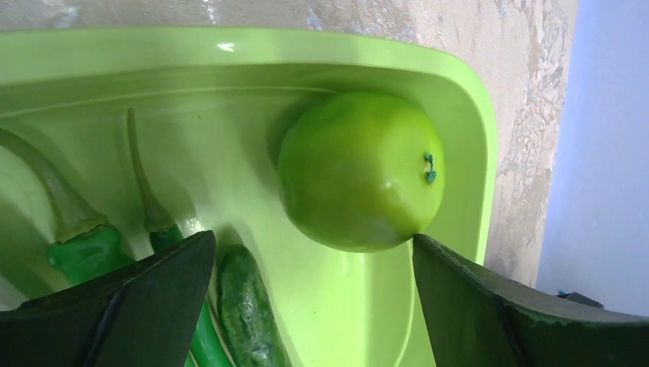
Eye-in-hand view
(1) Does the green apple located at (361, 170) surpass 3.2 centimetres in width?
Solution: yes
